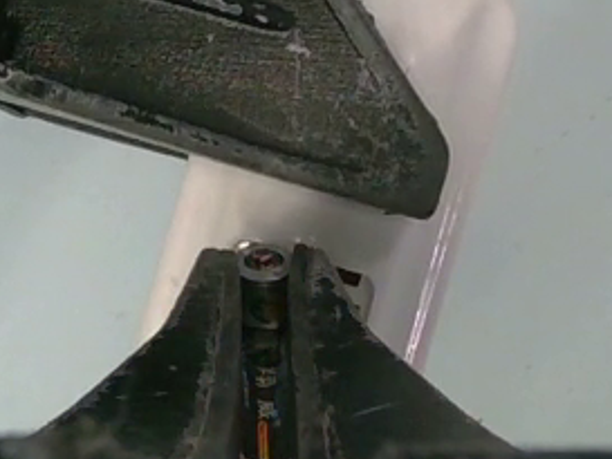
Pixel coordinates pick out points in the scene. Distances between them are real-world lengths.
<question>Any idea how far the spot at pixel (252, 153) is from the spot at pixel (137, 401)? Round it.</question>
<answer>6 cm</answer>
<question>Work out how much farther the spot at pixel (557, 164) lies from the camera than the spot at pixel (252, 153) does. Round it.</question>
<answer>31 cm</answer>
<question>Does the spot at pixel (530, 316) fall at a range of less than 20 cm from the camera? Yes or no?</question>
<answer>no</answer>
